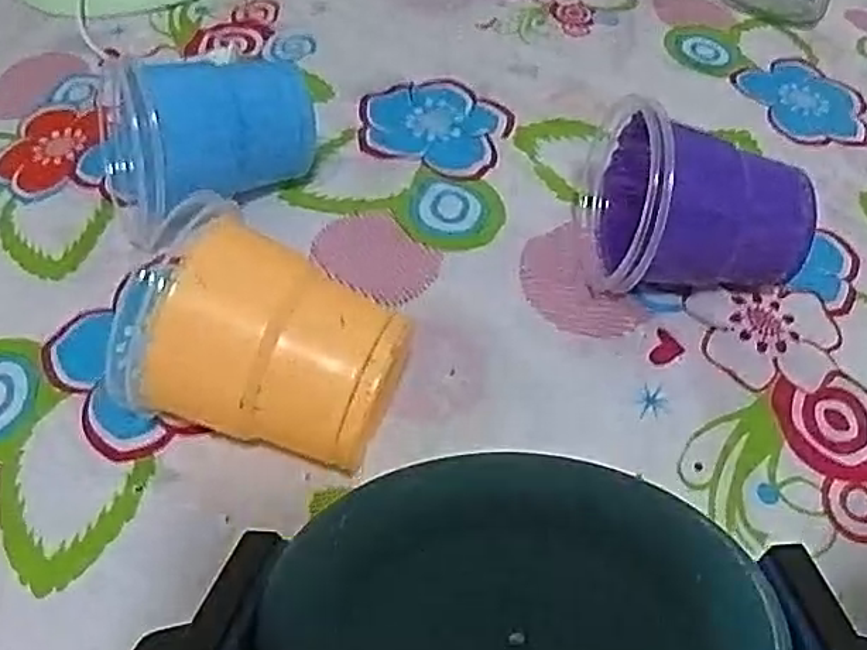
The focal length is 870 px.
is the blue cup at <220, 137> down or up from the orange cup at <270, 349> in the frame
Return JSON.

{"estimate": "up"}

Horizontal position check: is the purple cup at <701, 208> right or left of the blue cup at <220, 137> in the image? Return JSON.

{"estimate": "right"}

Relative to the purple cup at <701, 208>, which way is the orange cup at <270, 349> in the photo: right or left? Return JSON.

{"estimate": "left"}

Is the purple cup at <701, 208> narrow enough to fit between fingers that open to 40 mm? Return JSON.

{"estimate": false}

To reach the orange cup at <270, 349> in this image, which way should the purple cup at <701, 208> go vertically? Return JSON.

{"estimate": "down"}

